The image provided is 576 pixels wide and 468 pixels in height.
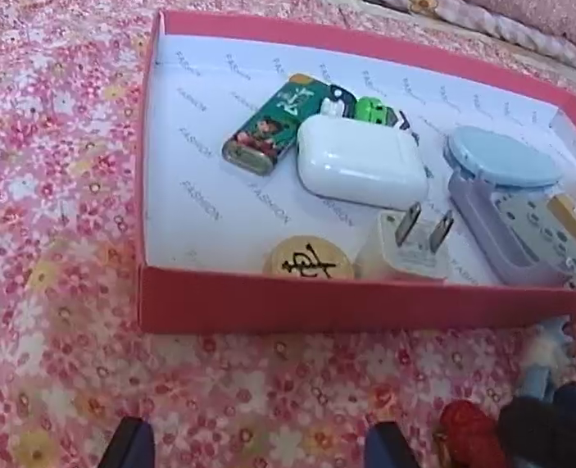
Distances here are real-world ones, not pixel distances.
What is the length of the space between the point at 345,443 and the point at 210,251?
0.260 feet

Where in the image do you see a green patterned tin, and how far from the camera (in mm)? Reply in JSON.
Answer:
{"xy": [274, 132], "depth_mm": 211}

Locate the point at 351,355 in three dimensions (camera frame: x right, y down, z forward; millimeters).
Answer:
(21, 40, 163)

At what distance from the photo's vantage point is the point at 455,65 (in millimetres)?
293

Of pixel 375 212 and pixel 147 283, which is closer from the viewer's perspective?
pixel 147 283

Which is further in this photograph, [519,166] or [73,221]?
[519,166]

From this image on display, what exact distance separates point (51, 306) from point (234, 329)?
5.8 centimetres

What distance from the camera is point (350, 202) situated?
0.209 m

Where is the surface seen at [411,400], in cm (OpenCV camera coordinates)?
(4.1, 5.4, 15.5)

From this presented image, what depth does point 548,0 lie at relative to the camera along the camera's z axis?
71.6 centimetres

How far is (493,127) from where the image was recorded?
29.8 cm

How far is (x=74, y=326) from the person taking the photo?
0.141 m

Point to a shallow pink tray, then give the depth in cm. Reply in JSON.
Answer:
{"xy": [360, 304], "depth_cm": 15.0}

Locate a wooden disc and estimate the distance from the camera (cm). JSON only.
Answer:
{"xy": [306, 261], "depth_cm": 16.7}

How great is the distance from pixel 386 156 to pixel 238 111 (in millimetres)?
75

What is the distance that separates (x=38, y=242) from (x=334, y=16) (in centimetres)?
39.1

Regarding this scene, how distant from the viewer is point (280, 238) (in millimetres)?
187

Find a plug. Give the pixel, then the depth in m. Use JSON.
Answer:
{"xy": [413, 247], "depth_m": 0.160}

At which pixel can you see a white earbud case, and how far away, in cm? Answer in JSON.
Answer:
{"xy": [356, 158], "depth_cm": 19.9}

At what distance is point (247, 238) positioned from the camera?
7.20 inches

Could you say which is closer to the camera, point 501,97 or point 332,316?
point 332,316

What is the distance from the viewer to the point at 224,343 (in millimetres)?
154
